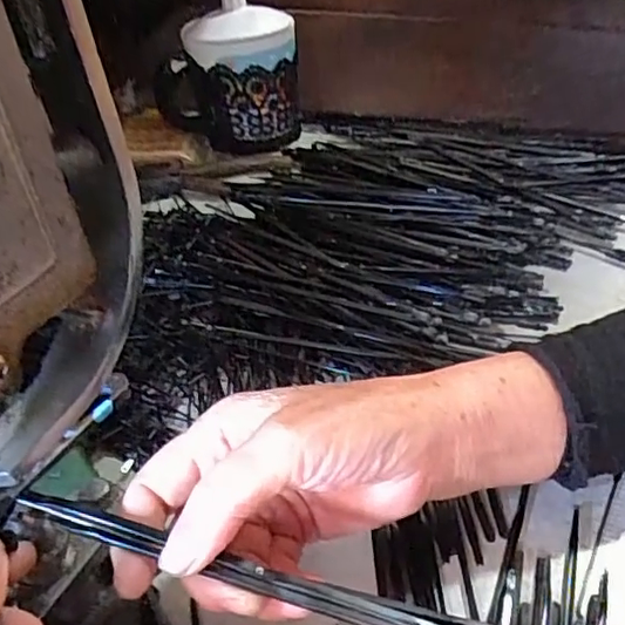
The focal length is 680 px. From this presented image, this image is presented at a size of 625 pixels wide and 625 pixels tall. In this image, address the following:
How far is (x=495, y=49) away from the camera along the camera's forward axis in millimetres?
566

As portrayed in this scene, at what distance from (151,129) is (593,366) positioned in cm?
47.5

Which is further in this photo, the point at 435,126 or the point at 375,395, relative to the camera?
the point at 435,126

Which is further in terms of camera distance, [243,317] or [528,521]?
[243,317]

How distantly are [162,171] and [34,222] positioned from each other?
0.416 metres

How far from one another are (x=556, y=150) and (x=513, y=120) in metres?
0.056

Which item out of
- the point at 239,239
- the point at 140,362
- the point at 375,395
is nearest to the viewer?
the point at 375,395

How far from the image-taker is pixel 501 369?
265mm

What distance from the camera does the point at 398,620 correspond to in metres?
0.209

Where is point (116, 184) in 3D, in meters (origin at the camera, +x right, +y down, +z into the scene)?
(-0.067, -0.043, 0.240)

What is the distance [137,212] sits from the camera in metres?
0.250

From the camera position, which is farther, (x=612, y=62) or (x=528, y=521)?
(x=612, y=62)

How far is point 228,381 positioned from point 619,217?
304 mm

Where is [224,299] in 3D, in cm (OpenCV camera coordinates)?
(-5.3, -0.7, 41.4)

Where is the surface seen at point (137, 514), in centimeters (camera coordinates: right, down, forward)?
(-6.2, 7.2, 23.9)

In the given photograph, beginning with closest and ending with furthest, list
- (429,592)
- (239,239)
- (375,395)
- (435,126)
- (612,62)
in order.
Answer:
(375,395), (429,592), (239,239), (612,62), (435,126)

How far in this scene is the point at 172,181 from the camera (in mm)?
566

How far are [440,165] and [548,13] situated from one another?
14.6 centimetres

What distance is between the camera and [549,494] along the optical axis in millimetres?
299

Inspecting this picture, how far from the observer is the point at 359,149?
577mm

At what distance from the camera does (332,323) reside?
0.385 metres

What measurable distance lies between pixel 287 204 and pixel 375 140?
5.92 inches

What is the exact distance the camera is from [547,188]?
500mm
